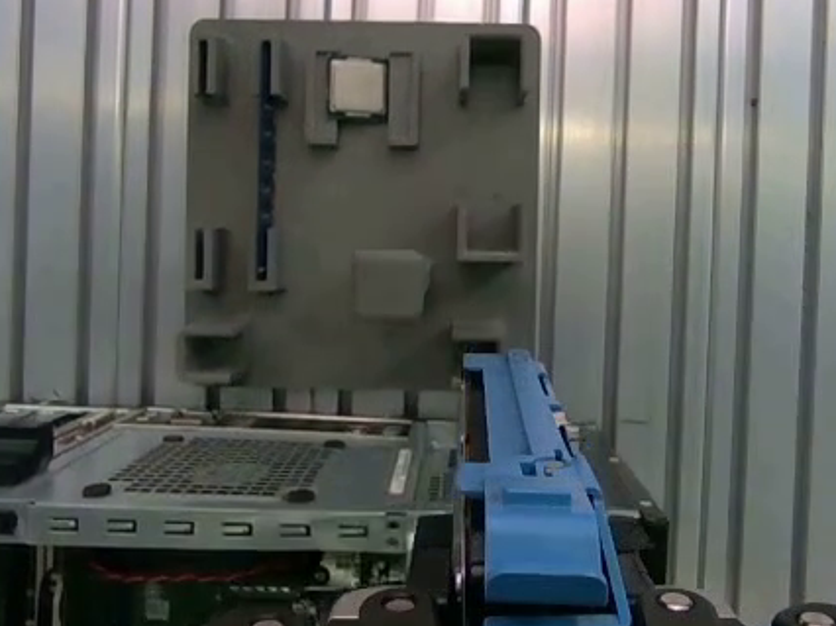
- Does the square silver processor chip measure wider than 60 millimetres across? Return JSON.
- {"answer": false}
